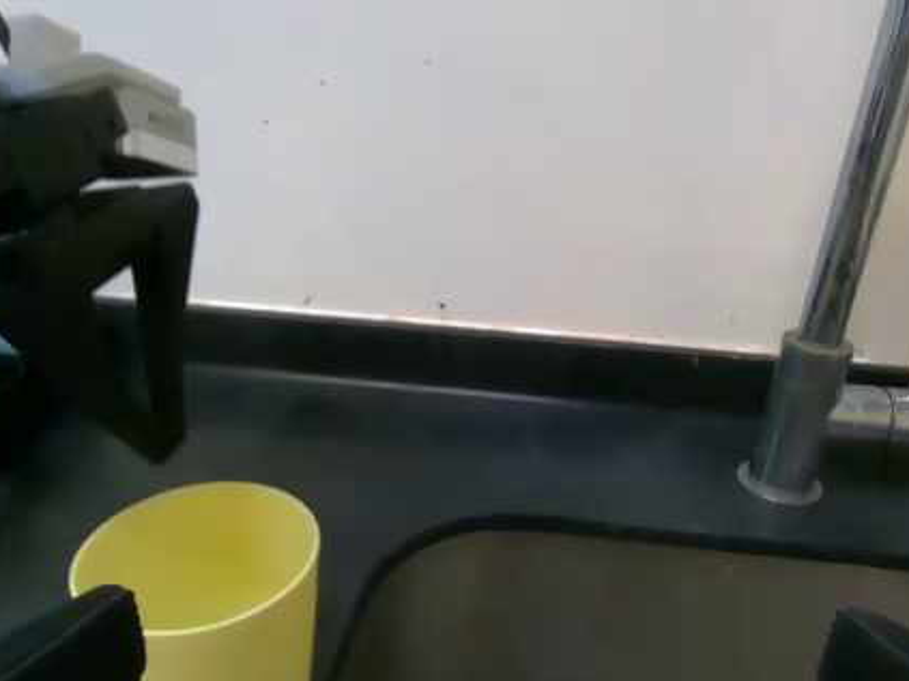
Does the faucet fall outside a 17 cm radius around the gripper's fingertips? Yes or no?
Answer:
Yes.
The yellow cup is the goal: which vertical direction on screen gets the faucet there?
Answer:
Down.
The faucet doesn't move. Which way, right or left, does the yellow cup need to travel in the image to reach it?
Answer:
Right.
